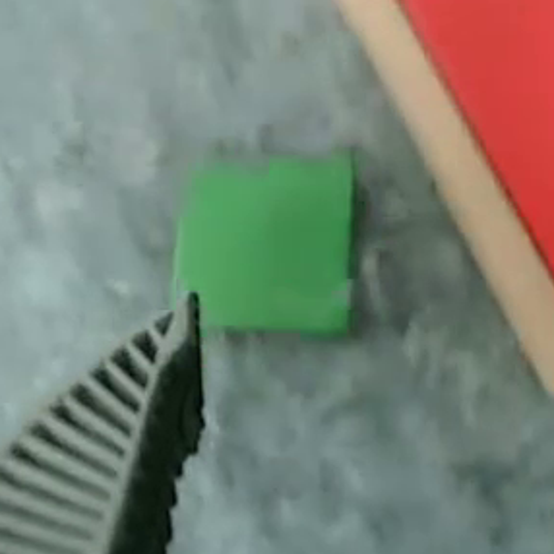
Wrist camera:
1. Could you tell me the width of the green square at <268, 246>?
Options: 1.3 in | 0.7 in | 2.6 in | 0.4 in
1.3 in
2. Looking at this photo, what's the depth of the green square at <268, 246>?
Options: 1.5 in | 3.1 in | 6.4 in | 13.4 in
6.4 in
